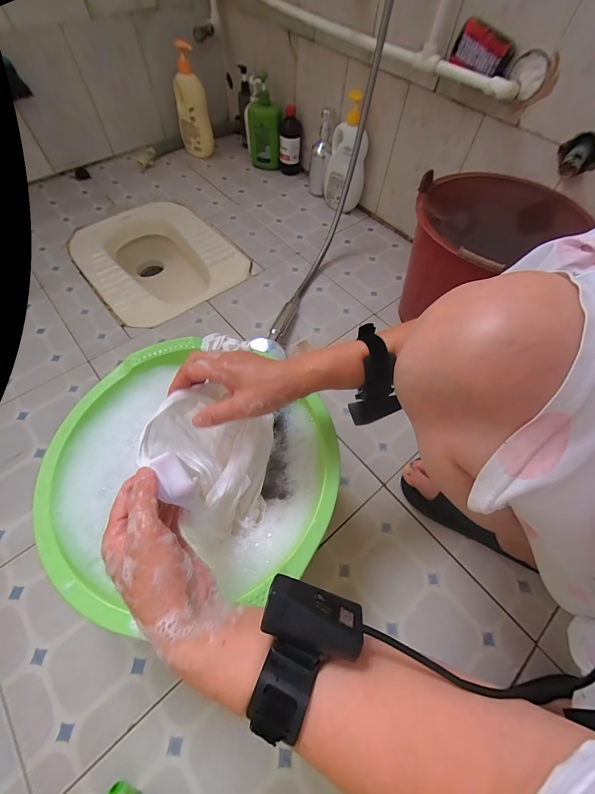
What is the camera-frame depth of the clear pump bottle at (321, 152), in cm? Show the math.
Edge pixels: (329, 108), (313, 195)
Real span across the line of sight ≈ 26.7 cm
Span in pixels = √((329 - 313)² + (195 - 108)²) = 88 px
Focal length ≈ 310 px
Distance = focal length × real span / span in pixels = 310 × 26.7 / 88 = 94.1 cm
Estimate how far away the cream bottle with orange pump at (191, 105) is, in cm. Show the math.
Edge pixels: (178, 39), (201, 158)
Real span across the line of sight ≈ 38.9 cm
Span in pixels = √((201 - 178)² + (158 - 39)²) = 121 px
Distance = focal length × real span / span in pixels = 310 × 38.9 / 121 = 99.7 cm
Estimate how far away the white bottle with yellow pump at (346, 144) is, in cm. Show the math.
Edge pixels: (359, 89), (335, 209)
Real span across the line of sight ≈ 35.1 cm
Span in pixels = √((359 - 335)² + (209 - 89)²) = 122 px
Distance = focal length × real span / span in pixels = 310 × 35.1 / 122 = 89.2 cm
